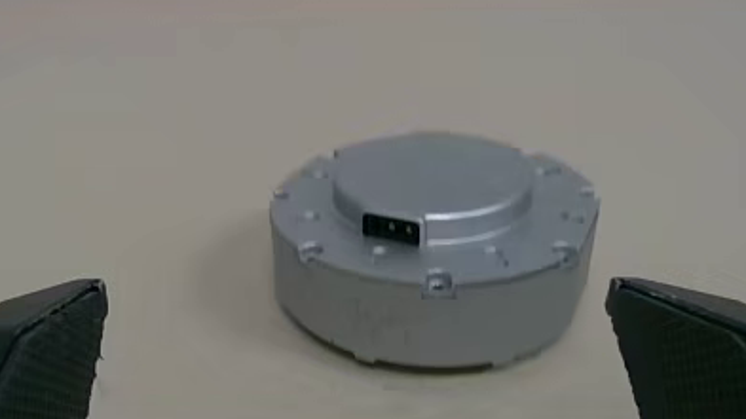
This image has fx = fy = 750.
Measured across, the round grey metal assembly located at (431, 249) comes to 7.5 centimetres.
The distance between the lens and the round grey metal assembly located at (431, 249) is 17.4 centimetres.
